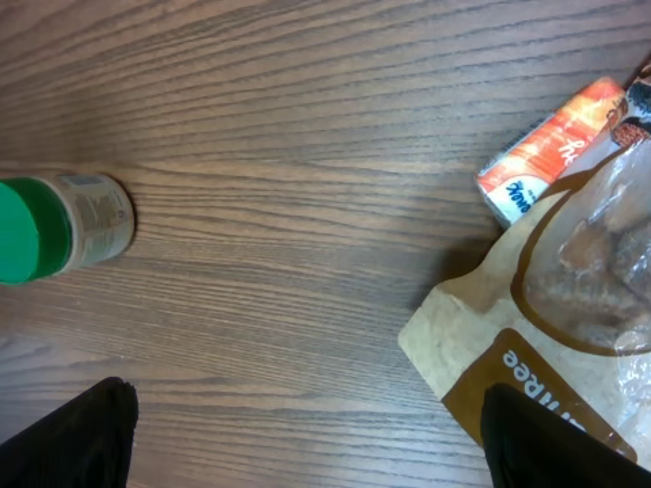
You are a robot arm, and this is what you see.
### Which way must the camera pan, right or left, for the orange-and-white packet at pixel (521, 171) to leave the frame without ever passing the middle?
left

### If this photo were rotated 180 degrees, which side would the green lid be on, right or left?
right

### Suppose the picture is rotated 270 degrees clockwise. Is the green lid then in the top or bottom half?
bottom

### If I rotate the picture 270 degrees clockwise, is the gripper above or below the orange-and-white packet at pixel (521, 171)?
below

